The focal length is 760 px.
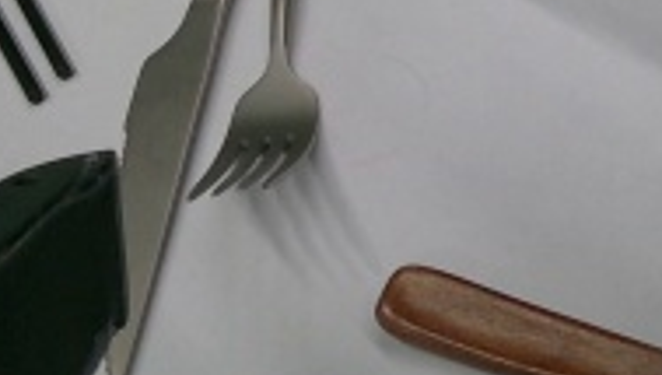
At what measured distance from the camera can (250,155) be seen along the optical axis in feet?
0.63

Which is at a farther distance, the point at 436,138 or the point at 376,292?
the point at 436,138

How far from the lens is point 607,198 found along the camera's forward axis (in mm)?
168

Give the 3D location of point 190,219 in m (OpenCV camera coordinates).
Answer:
(-0.033, 0.007, 0.188)

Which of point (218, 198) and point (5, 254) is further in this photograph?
point (218, 198)

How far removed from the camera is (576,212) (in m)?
0.17

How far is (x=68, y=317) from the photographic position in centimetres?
7.6

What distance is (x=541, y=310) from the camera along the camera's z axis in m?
0.15

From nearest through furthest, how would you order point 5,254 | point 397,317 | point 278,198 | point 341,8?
point 5,254, point 397,317, point 278,198, point 341,8

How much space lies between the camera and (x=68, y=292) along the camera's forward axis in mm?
76

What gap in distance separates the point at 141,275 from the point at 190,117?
4.5 centimetres

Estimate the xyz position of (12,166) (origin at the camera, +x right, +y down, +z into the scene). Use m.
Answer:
(-0.083, -0.006, 0.210)

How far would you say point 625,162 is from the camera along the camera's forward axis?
0.564 feet

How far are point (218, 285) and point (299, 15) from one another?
0.292 ft

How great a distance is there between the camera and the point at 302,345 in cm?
16.2

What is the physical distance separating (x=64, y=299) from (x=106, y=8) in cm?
18.7

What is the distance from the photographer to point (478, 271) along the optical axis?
0.16 meters

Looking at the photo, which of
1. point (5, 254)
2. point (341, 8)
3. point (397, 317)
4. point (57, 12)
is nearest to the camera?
point (5, 254)

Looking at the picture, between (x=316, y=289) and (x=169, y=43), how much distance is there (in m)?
0.09

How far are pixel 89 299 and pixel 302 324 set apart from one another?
0.09 metres

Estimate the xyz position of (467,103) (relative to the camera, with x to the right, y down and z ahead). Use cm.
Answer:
(3.5, -2.2, 19.2)

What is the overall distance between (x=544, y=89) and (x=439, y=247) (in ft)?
0.17
